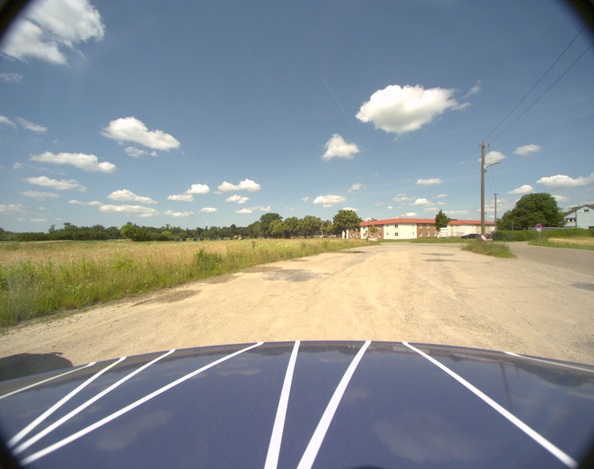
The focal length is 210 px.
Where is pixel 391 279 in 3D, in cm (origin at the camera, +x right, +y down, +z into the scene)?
(352, 161, 784)

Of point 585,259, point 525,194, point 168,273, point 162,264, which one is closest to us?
point 168,273

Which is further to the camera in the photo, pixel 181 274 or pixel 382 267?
pixel 382 267

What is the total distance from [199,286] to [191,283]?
57cm

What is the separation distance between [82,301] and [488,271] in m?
14.1

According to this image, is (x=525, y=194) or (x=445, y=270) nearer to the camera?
(x=445, y=270)

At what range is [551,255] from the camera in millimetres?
12325

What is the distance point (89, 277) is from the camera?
21.7 feet

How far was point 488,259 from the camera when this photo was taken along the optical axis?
40.0 ft

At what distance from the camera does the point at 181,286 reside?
24.3ft

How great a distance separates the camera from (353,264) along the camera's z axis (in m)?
12.0

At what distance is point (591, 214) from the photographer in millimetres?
66942

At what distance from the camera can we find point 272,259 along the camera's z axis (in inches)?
535

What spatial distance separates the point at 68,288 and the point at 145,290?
2.00 m

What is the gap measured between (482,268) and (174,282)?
13.1m

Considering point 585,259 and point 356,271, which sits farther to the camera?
point 585,259

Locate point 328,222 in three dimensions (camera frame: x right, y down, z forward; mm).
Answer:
(10943, -5050, 73950)

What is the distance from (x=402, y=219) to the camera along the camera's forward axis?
70614 millimetres

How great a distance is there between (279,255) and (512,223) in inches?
3909

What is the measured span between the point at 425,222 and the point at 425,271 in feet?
243

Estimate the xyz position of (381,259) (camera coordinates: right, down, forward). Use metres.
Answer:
(5.58, 1.54, 14.04)

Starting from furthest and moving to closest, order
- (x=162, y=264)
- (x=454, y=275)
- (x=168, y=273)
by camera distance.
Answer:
(x=162, y=264) > (x=454, y=275) > (x=168, y=273)

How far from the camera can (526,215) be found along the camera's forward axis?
72.6 meters
